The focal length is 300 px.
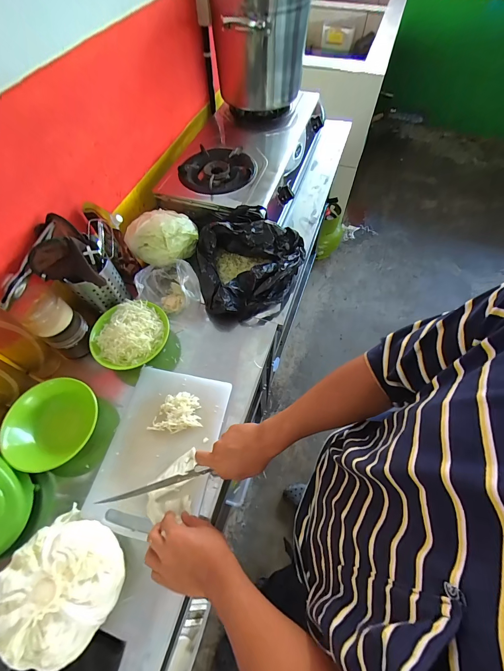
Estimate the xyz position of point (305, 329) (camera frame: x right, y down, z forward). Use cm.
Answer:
(28.2, -3.1, 157.4)

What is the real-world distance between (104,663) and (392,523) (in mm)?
487

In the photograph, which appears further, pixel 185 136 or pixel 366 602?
pixel 185 136

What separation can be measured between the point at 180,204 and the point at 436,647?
892mm

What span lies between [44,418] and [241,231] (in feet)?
1.89

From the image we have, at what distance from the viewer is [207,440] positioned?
0.59m

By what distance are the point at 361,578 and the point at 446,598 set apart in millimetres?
111

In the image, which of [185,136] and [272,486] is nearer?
[185,136]

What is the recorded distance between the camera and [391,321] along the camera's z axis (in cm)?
161.9

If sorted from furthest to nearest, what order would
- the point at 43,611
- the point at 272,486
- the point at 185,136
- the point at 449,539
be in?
the point at 272,486 → the point at 185,136 → the point at 43,611 → the point at 449,539

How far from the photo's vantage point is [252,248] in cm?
73.6

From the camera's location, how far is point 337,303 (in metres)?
1.65

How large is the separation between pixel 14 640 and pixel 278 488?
96.3 centimetres

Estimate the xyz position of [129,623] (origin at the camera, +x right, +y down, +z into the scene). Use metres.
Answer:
(-0.190, 0.449, 0.461)

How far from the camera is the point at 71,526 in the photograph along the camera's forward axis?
47.3 centimetres

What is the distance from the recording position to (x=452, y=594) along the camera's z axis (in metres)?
0.18

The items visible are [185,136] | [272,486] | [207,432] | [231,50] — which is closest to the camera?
[207,432]

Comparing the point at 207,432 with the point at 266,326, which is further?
the point at 266,326

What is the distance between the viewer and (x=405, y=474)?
257 millimetres

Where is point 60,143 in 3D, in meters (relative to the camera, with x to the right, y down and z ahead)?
(-0.399, -0.401, 0.617)

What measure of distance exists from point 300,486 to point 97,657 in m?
0.90

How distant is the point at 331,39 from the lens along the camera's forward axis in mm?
1420

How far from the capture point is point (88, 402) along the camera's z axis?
60.6cm
